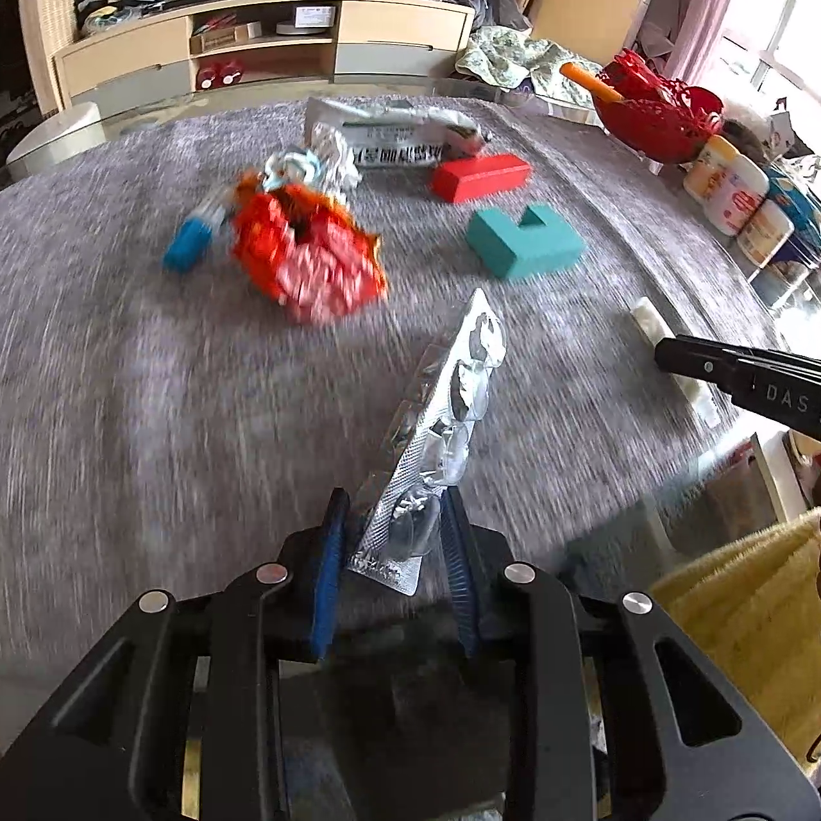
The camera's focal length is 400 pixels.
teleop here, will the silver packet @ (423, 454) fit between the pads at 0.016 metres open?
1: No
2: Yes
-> 1
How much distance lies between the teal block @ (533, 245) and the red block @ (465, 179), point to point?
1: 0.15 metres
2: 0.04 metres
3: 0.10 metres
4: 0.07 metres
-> 4
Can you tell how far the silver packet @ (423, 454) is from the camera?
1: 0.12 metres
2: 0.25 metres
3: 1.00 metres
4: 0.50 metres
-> 1
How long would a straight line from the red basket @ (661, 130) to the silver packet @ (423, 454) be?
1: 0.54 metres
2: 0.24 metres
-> 1
